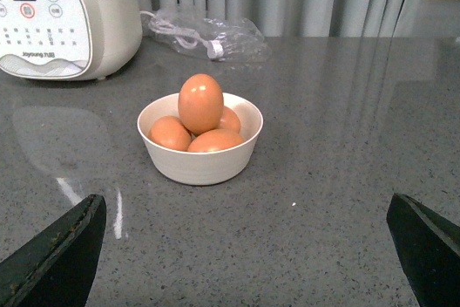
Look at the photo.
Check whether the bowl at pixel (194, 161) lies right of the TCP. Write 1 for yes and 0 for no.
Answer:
0
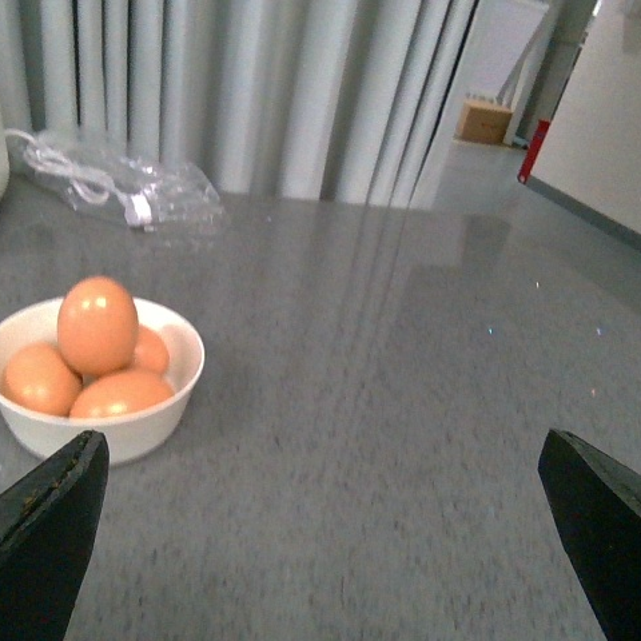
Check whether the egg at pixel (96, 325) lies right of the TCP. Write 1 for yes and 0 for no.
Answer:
0
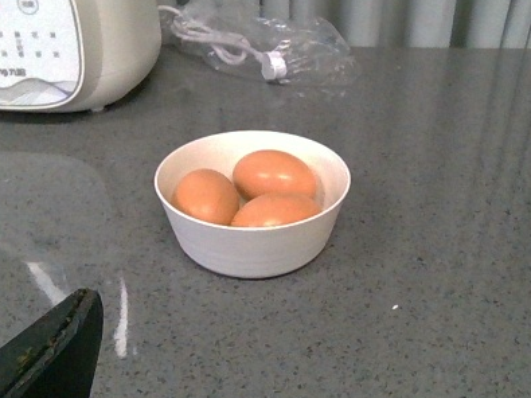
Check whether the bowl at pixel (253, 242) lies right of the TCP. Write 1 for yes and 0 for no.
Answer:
0
